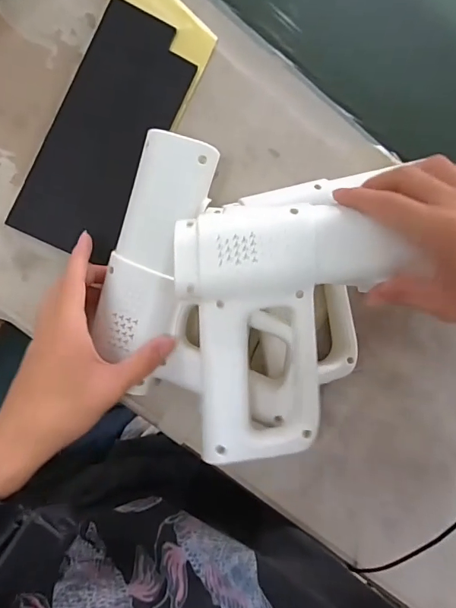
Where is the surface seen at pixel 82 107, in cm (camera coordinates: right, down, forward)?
(-12.6, -17.0, 38.8)

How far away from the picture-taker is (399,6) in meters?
0.46

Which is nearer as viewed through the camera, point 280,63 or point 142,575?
point 142,575

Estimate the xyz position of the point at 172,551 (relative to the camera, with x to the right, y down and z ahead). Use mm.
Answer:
(-45, 199, 361)

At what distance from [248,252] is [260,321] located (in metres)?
0.06

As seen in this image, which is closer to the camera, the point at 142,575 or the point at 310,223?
the point at 310,223

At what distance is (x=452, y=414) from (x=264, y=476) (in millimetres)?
203

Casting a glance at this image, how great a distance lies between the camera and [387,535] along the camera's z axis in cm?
43.9

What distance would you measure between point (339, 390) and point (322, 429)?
4.1 centimetres

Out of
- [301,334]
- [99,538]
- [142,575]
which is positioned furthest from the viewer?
[99,538]

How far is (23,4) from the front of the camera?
390 mm

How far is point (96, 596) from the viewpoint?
13.36 inches

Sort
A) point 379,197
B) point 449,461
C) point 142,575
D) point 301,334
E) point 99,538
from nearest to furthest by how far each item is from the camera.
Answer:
1. point 379,197
2. point 301,334
3. point 142,575
4. point 99,538
5. point 449,461

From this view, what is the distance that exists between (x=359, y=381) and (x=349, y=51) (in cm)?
35.6

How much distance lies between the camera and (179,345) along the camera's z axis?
369 millimetres

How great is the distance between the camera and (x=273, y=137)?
1.386 ft

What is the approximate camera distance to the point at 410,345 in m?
0.45

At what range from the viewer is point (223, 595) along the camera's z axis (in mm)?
326

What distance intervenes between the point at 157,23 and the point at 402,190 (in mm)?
265

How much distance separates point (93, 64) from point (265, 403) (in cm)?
32.0

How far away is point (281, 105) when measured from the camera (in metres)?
0.42

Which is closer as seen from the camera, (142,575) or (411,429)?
(142,575)

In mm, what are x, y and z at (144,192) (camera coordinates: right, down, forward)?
(-68, -90, 364)
